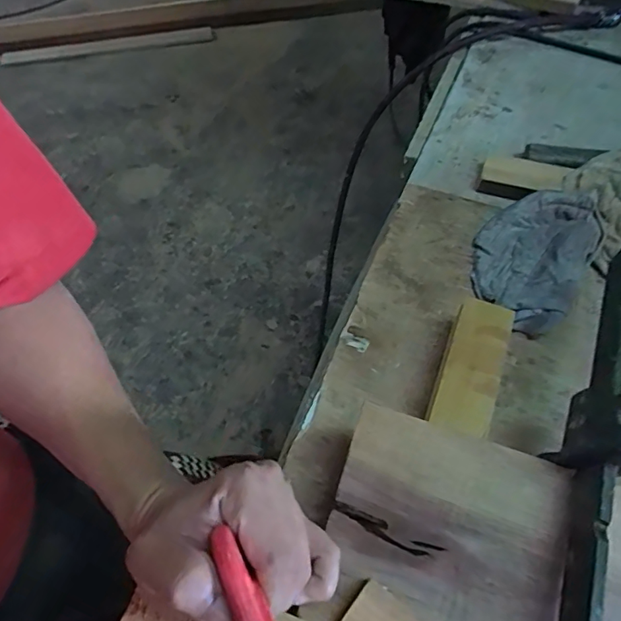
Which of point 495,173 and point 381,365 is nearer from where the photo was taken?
point 381,365

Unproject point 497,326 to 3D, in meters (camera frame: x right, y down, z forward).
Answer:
(0.163, 0.014, 0.428)

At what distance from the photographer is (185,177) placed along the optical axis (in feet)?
5.929

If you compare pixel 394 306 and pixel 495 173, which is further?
pixel 495 173

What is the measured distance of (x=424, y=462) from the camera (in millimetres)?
341

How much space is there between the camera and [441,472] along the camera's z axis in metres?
0.338

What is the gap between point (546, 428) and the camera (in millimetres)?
428

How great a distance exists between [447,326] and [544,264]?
115 mm

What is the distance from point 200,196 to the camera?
5.577ft

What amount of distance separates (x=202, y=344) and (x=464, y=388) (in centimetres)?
103.7

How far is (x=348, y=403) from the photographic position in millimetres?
442

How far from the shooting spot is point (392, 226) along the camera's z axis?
0.552 metres

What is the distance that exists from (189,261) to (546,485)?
4.392ft

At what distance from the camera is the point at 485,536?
0.317 m

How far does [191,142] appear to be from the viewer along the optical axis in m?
1.829

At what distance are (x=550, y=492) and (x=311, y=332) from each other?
1.048 meters

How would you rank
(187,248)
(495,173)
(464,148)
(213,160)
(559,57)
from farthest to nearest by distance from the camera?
(213,160) → (187,248) → (559,57) → (464,148) → (495,173)

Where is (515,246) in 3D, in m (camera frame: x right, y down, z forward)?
(0.215, -0.067, 0.515)

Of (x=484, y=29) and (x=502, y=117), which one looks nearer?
(x=502, y=117)

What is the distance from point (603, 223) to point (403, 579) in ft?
1.336

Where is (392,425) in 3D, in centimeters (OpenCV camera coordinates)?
(5.9, 8.3, 35.3)

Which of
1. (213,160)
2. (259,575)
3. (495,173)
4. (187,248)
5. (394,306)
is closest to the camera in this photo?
(259,575)

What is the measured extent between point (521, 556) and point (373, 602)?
10.1cm
